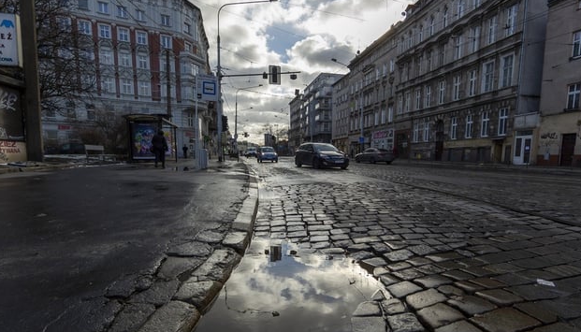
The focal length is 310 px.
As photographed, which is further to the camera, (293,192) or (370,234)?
(293,192)

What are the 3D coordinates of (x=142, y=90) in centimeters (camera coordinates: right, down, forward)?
(-1948, -1007, 4391)

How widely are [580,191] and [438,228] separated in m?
7.23

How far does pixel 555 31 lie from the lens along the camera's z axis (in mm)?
20210

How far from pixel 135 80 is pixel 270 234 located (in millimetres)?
45520

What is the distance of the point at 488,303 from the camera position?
2.11 meters

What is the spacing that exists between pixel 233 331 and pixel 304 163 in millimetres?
17342

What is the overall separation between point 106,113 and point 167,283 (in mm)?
38011

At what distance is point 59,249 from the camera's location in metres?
3.37

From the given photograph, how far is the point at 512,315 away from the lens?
1.93m

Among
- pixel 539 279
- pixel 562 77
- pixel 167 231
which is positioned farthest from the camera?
pixel 562 77

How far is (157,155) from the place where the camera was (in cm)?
1618

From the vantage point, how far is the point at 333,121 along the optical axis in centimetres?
6695

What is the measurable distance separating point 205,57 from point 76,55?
4287 centimetres

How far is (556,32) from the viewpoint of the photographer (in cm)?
2014

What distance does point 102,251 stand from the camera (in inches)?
131

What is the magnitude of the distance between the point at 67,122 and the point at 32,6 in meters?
32.3

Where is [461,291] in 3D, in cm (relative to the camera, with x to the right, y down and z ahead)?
(140, 103, 233)

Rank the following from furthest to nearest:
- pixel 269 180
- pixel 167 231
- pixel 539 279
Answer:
1. pixel 269 180
2. pixel 167 231
3. pixel 539 279

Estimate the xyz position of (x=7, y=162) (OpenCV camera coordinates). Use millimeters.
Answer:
(-11163, -107, 13514)

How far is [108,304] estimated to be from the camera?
7.27 feet

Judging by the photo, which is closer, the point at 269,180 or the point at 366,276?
the point at 366,276

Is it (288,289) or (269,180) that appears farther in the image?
(269,180)
